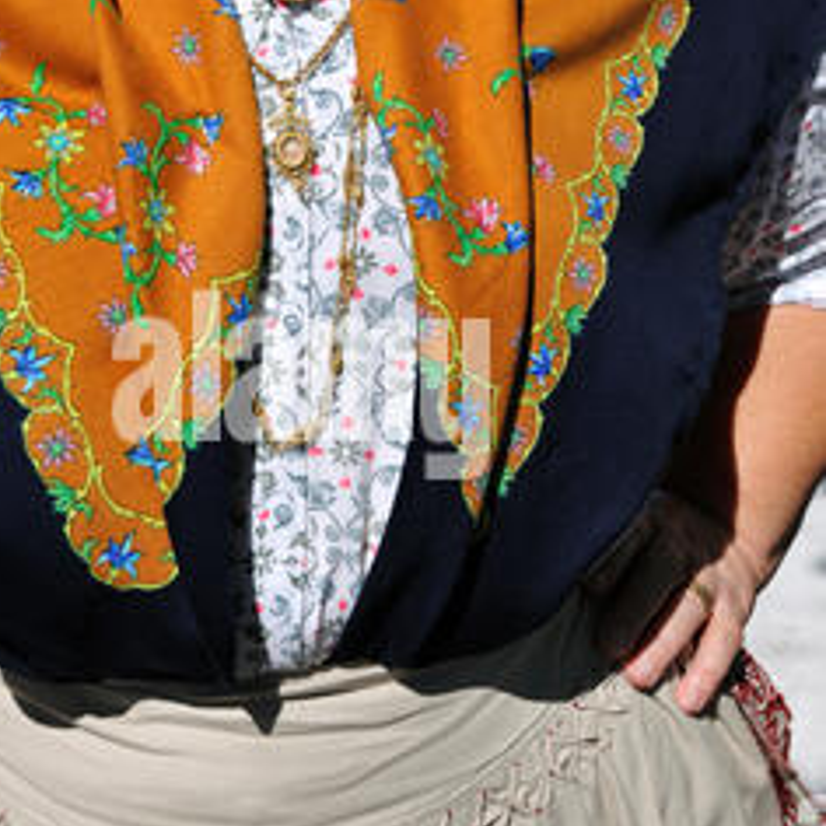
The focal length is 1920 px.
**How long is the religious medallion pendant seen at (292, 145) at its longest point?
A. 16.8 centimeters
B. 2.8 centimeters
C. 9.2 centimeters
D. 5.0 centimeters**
D.

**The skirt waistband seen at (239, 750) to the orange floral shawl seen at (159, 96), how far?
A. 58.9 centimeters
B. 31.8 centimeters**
B.

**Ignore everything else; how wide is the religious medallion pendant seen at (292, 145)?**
2.0 centimeters

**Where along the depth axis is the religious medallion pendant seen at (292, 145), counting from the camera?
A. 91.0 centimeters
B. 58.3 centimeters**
A.

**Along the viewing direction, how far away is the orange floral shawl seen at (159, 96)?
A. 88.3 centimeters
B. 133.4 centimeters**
A.

